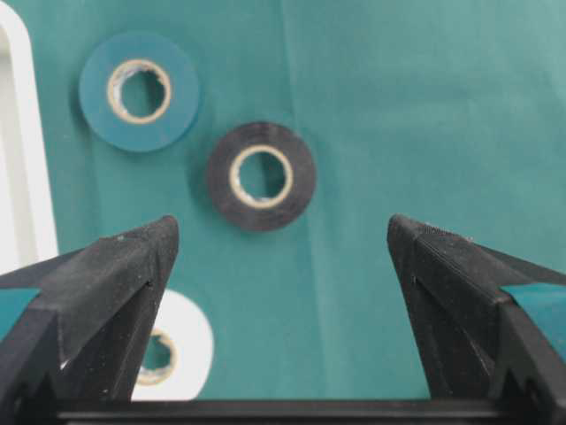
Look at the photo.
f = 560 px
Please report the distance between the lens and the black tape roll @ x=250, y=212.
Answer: Measured from the camera, the black tape roll @ x=250, y=212 is 0.347 m away.
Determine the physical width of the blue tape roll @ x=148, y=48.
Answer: The blue tape roll @ x=148, y=48 measures 0.074 m across.
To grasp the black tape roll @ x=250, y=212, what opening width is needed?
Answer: A grasp on the black tape roll @ x=250, y=212 requires a jaw opening of about 0.066 m.
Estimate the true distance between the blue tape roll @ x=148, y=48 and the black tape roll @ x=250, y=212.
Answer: The distance separating the blue tape roll @ x=148, y=48 and the black tape roll @ x=250, y=212 is roughly 0.118 m.
